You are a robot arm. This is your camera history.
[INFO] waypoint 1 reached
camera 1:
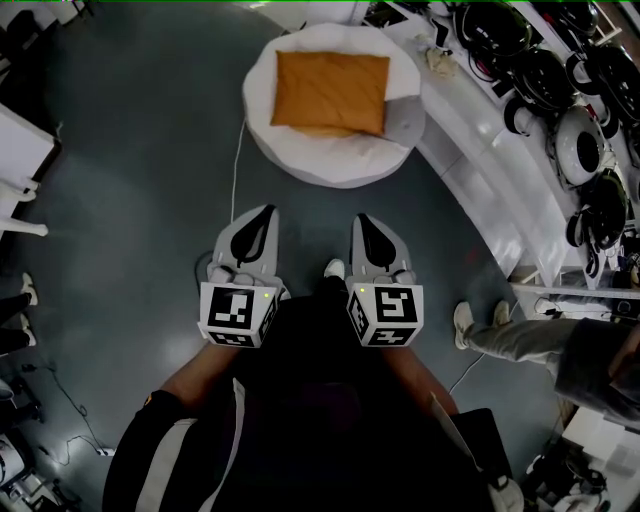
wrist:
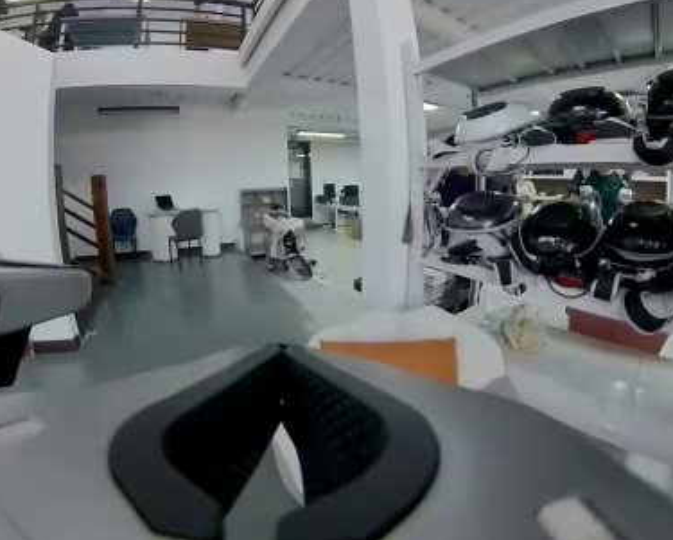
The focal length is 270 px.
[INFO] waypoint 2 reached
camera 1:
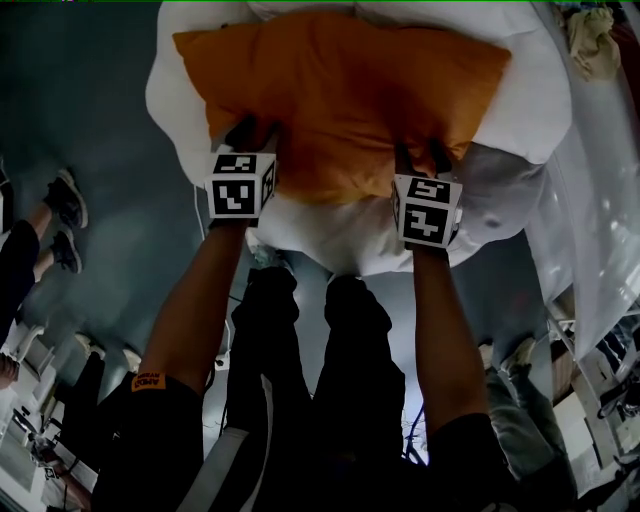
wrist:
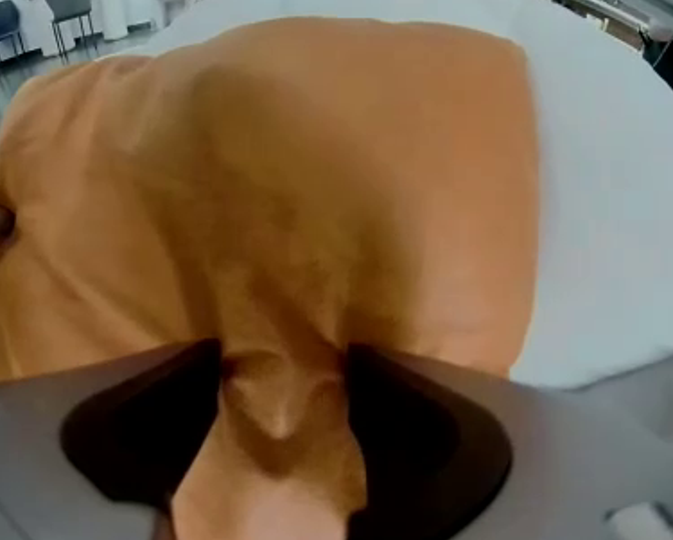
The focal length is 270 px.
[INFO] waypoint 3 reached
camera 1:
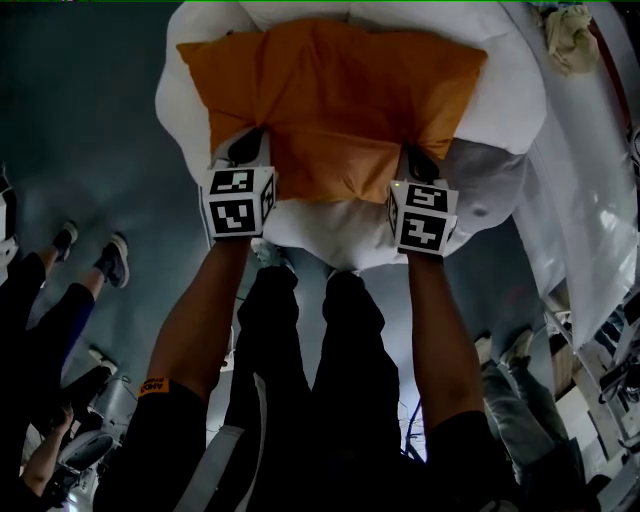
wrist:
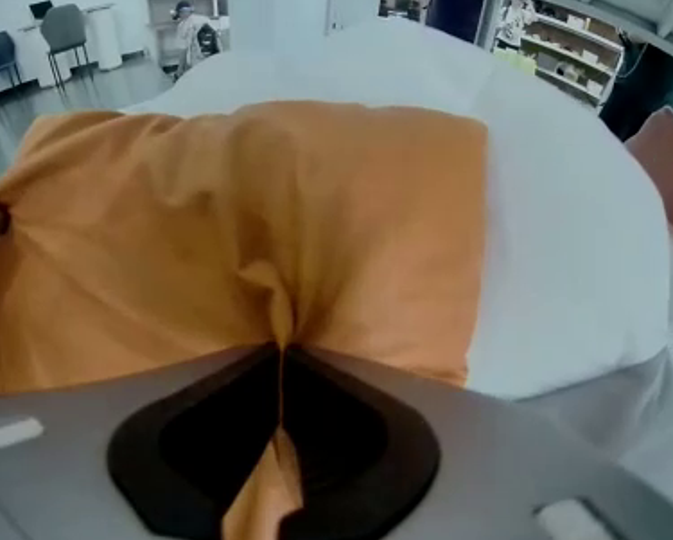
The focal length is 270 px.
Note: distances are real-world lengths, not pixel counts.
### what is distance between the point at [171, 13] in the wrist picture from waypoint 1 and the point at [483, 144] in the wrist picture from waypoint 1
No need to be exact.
Estimated: 392 cm.

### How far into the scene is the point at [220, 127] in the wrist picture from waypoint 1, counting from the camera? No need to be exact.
The camera is 371 cm from the point at [220, 127] in the wrist picture from waypoint 1.

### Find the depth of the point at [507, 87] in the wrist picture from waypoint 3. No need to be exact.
Roughly 19 cm.

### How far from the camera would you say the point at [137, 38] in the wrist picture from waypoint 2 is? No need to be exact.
The point at [137, 38] in the wrist picture from waypoint 2 sits about 173 cm away.

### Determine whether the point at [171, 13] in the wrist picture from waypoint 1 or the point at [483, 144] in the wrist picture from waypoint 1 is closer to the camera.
Looks like the point at [483, 144] in the wrist picture from waypoint 1.

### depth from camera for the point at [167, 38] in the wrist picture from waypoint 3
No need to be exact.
Roughly 221 cm from the viewpoint.

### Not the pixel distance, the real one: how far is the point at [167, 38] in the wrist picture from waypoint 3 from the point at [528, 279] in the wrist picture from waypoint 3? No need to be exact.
Looks like 421 cm.

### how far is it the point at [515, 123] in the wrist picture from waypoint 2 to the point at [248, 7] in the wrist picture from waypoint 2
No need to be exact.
It's about 32 cm.

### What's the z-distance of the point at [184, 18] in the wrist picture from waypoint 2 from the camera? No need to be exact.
About 23 cm.

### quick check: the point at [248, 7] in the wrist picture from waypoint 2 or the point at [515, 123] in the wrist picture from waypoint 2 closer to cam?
The point at [515, 123] in the wrist picture from waypoint 2 is in front.

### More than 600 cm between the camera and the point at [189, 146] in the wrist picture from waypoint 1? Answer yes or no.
no

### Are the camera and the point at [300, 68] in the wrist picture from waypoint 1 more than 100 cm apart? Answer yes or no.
yes

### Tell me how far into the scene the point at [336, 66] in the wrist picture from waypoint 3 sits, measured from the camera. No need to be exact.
The camera is 24 cm from the point at [336, 66] in the wrist picture from waypoint 3.

